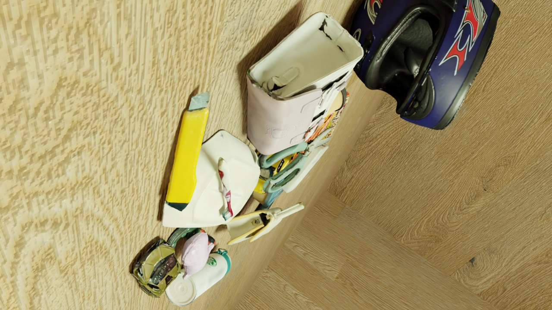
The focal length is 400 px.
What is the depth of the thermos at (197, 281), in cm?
86.8
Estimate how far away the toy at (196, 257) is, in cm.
69.7
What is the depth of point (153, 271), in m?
0.600
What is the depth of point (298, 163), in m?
0.688
